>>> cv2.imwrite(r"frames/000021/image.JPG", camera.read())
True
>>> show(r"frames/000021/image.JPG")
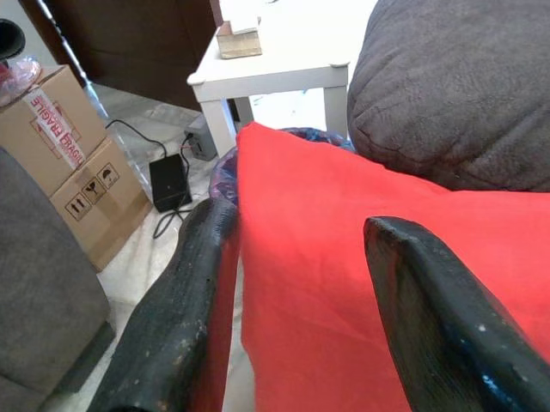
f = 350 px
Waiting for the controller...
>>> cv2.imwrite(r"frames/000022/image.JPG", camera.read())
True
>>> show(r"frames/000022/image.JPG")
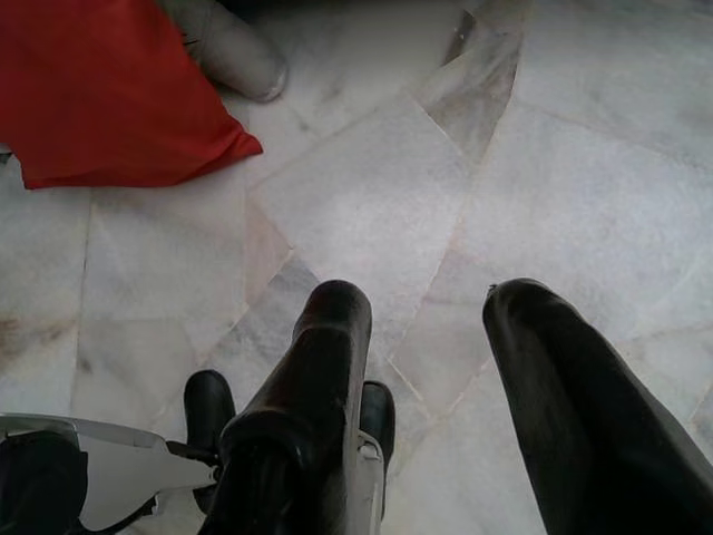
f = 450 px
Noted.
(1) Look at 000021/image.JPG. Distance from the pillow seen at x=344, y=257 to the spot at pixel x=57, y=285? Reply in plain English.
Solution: The direct distance between the spot at pixel x=57, y=285 and the pillow seen at x=344, y=257 works out to 21.8 inches.
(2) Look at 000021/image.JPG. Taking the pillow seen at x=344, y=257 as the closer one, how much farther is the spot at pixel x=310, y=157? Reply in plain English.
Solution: The distance from the camera to the spot at pixel x=310, y=157 exceeds that to the pillow seen at x=344, y=257 by 1.7 inches.
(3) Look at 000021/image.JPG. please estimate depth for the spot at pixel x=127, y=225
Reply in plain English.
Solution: Looking through the camera, the spot at pixel x=127, y=225 is about 36.6 inches away.
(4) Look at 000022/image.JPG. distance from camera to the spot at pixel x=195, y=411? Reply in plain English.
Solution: The camera sees the spot at pixel x=195, y=411 at a depth of 25.1 inches.
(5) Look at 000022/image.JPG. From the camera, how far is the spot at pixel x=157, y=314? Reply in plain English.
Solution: Measured from the camera, the spot at pixel x=157, y=314 is 27.4 inches away.
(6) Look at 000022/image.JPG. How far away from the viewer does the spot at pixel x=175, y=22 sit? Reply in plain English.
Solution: The camera is separated from the spot at pixel x=175, y=22 by 23.3 inches.
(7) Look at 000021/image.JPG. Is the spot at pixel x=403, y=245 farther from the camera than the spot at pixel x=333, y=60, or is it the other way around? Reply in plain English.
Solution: Measured from the camera, the farther of the spot at pixel x=403, y=245 and the spot at pixel x=333, y=60 is the spot at pixel x=333, y=60.
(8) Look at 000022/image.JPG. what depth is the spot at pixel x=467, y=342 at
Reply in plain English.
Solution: The distance between the lens and the spot at pixel x=467, y=342 is 24.9 inches.
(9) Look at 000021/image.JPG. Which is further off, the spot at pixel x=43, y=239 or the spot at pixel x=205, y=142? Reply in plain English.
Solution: Measured from the camera, the farther of the spot at pixel x=43, y=239 and the spot at pixel x=205, y=142 is the spot at pixel x=205, y=142.
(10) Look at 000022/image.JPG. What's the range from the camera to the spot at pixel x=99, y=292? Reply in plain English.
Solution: The camera's distance to the spot at pixel x=99, y=292 comes out to 28.1 inches.
